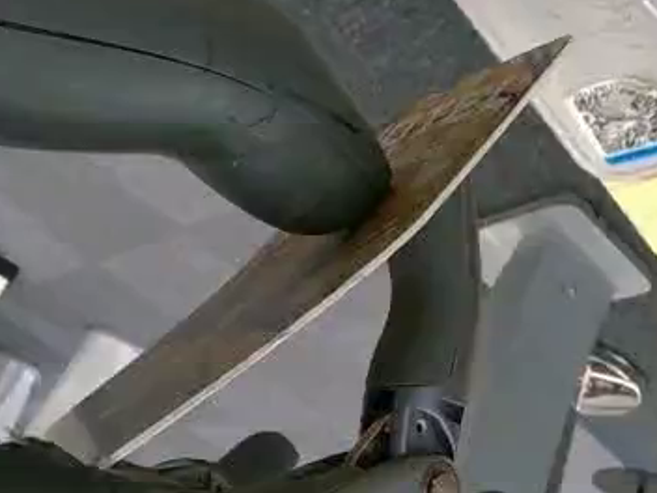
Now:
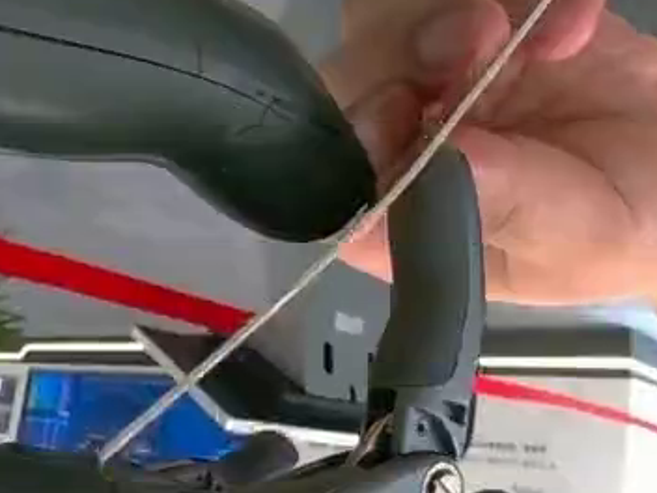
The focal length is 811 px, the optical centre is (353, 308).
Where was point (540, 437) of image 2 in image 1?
out of view
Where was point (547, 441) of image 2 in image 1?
out of view
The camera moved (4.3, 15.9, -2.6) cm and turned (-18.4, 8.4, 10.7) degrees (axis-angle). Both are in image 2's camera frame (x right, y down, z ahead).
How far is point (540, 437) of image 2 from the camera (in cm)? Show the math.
In image 1: out of view, so can't triangulate
Depth: about 481.2 cm
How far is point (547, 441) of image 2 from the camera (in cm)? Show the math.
In image 1: out of view, so can't triangulate
Depth: about 478.2 cm
